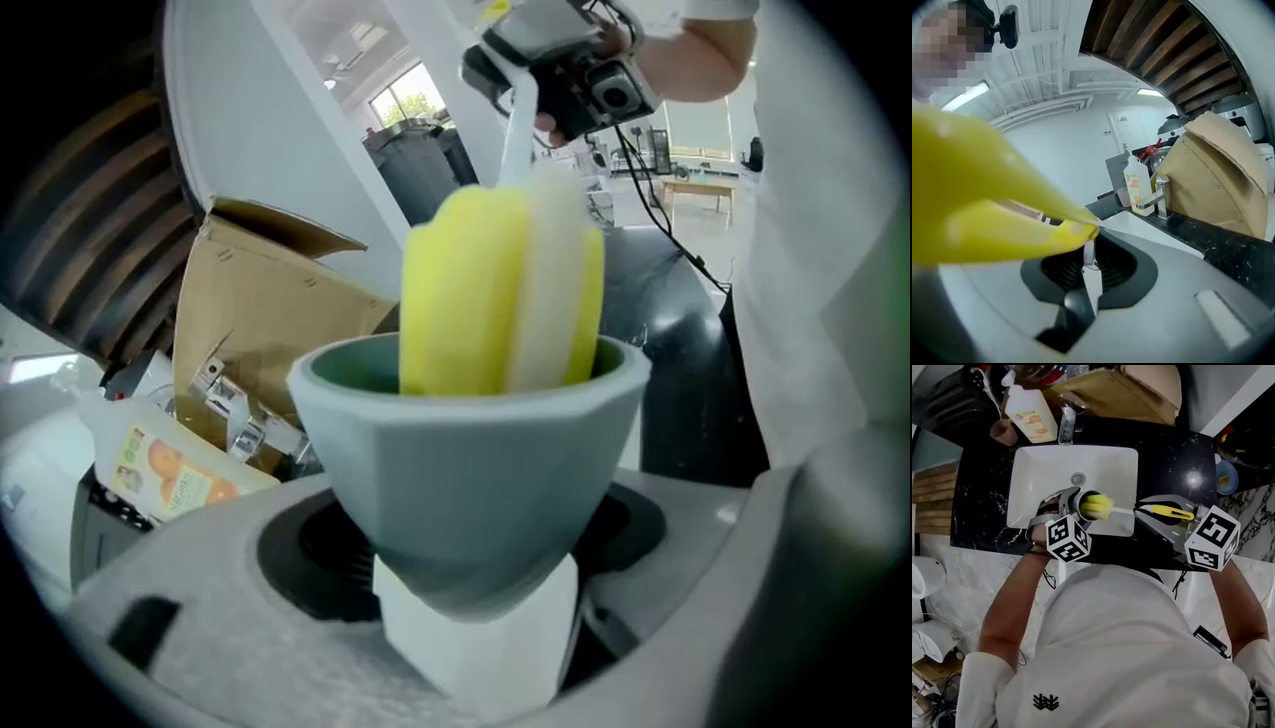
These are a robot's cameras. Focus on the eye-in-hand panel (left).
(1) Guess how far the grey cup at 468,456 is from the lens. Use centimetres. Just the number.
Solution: 3.7
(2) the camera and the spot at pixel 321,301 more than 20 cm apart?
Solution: yes
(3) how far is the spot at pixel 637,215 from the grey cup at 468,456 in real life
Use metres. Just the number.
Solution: 3.493
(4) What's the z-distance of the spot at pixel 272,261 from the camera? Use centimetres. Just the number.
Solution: 21.6
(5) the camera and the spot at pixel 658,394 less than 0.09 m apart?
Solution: no
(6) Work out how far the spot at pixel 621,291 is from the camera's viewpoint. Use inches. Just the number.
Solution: 8.2
